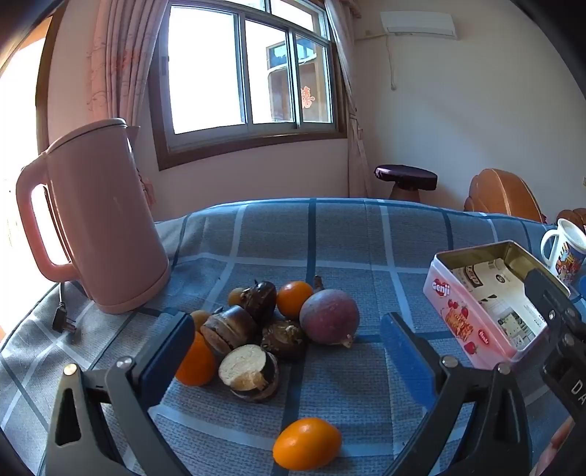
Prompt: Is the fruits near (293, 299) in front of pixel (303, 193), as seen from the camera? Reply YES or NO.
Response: YES.

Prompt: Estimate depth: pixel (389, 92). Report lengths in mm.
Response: 1744

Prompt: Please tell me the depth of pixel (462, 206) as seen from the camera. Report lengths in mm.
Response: 1815

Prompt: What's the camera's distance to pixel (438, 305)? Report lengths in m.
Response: 0.191

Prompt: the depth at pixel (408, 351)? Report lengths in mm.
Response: 76

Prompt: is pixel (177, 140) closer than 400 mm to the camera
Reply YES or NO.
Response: NO.

